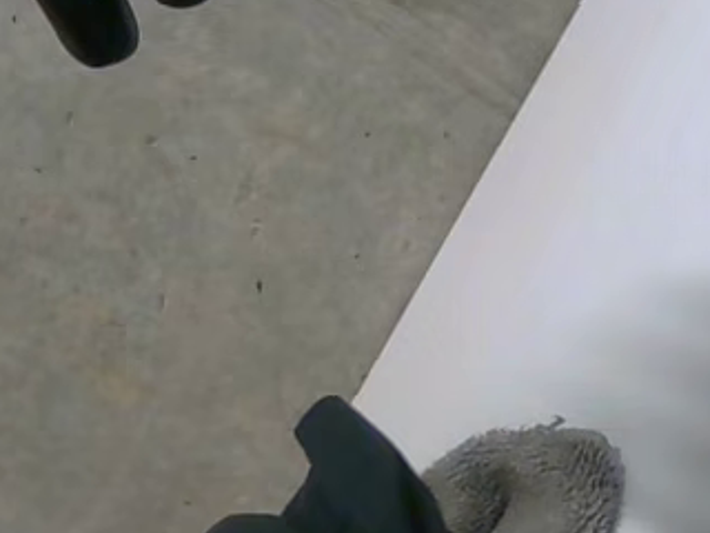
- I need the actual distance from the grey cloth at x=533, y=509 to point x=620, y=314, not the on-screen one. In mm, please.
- 104 mm
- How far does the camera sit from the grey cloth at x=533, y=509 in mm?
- 284 mm
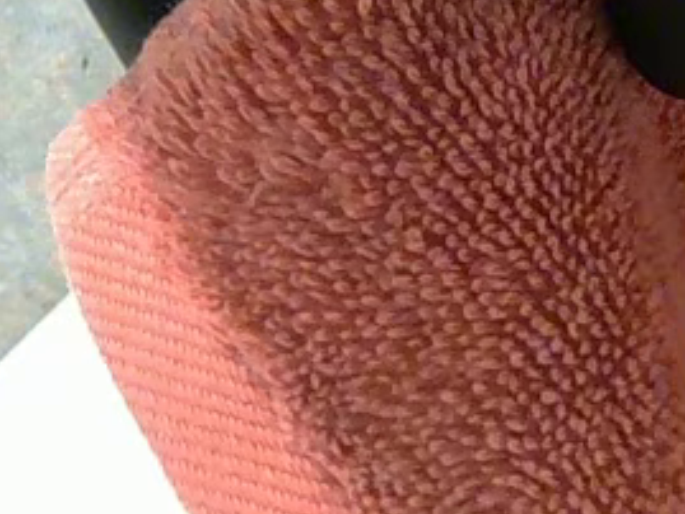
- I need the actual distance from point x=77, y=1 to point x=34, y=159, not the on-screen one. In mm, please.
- 102 mm
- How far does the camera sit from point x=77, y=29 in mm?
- 633 mm
